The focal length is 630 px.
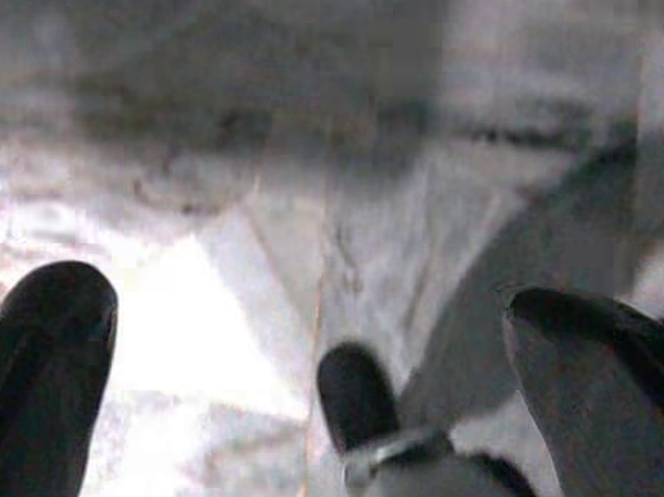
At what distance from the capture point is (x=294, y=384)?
0.645m

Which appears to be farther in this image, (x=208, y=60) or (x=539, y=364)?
(x=208, y=60)

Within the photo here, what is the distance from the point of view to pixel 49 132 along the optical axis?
0.663 meters

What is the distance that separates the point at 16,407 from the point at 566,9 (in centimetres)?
73.4

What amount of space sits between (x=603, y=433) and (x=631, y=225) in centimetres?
65.0

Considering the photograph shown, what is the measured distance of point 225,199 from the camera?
66.0cm

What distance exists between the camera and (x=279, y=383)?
2.115ft

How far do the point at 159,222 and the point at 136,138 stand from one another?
9.6 centimetres

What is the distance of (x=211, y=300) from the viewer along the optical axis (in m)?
0.652

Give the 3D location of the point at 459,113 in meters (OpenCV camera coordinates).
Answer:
(0.133, -0.141, 0.672)

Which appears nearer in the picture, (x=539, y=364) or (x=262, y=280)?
(x=539, y=364)

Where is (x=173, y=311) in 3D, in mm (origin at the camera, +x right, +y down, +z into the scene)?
(-170, 68, 651)

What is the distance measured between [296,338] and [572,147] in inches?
13.83

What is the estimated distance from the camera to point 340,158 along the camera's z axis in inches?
26.17

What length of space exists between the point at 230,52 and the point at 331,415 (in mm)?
399

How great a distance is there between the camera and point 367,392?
617mm

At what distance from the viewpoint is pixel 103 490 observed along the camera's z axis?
0.636 meters

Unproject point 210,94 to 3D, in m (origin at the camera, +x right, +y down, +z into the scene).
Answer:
(-0.132, -0.166, 0.668)

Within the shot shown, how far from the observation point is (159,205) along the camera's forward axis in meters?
0.660

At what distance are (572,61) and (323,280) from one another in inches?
13.75
